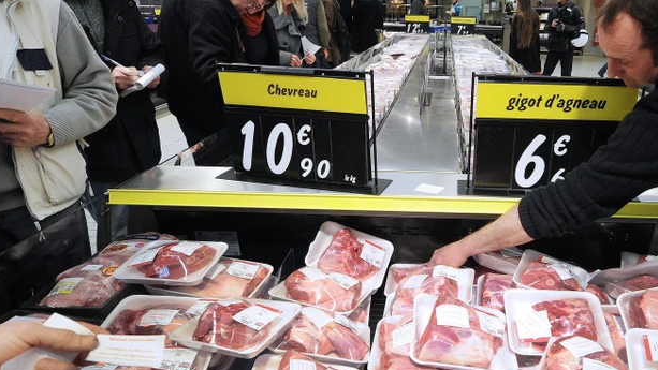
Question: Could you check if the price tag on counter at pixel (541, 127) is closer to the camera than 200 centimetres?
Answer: Yes.

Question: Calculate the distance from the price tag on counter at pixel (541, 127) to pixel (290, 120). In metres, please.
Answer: Straight line: 0.472 metres.

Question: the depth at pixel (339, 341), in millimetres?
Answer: I'd say 951 millimetres.

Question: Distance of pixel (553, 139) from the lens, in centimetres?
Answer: Depth: 108.7 centimetres.

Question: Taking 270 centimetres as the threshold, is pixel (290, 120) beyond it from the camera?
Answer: No.

